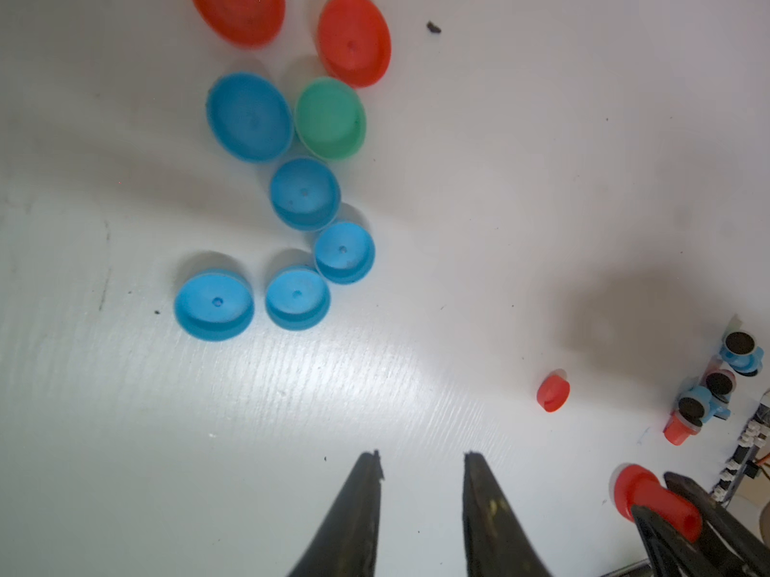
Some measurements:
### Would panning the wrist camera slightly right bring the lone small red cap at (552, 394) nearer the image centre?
Yes

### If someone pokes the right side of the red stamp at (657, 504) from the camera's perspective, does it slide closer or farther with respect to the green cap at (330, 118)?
Closer

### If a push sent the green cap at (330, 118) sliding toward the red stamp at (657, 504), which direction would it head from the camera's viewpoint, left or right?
Right

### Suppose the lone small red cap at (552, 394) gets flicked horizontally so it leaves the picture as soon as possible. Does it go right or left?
Right

